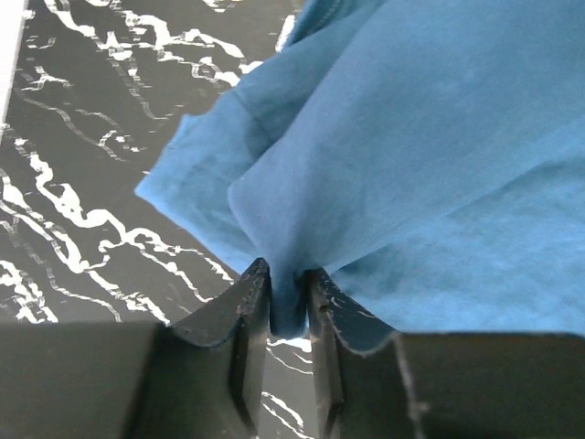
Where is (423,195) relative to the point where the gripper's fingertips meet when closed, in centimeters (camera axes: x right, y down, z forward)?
(5.7, -3.1, 0.2)

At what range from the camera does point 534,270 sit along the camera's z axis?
0.545ft

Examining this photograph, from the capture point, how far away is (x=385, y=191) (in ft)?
0.49

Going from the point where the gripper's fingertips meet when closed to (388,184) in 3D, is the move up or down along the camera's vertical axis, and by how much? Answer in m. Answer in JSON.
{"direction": "up", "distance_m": 0.035}

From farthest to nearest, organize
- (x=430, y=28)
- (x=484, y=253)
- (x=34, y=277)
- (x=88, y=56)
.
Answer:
(x=34, y=277), (x=88, y=56), (x=484, y=253), (x=430, y=28)

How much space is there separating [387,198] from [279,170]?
4.7cm

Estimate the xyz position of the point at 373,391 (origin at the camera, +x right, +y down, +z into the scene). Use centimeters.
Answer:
(1.0, 2.1, 4.5)

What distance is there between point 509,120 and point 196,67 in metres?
0.17

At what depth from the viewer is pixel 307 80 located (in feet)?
0.56

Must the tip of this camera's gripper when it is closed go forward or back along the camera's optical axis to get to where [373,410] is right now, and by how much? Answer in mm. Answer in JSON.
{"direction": "back", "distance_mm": 104}

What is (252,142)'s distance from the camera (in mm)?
178

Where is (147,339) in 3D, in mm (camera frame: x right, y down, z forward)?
(-14, 11, 33)

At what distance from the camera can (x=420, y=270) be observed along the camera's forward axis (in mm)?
181

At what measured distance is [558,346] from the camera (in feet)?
0.11

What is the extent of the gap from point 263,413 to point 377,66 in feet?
0.77

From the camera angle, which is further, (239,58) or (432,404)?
(239,58)

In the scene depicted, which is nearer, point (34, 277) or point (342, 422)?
point (342, 422)

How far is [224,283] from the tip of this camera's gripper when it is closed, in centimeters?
10.1

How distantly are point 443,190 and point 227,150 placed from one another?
0.345ft

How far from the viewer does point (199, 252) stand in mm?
239

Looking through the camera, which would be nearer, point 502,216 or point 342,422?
point 342,422

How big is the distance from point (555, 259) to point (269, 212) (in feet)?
0.44

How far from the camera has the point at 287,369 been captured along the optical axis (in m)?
0.24

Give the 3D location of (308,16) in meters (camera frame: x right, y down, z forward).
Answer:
(0.007, -0.098, 0.168)

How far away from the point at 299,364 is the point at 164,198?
0.14m

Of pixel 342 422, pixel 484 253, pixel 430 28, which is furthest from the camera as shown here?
pixel 484 253

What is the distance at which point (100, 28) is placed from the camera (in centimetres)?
22.5
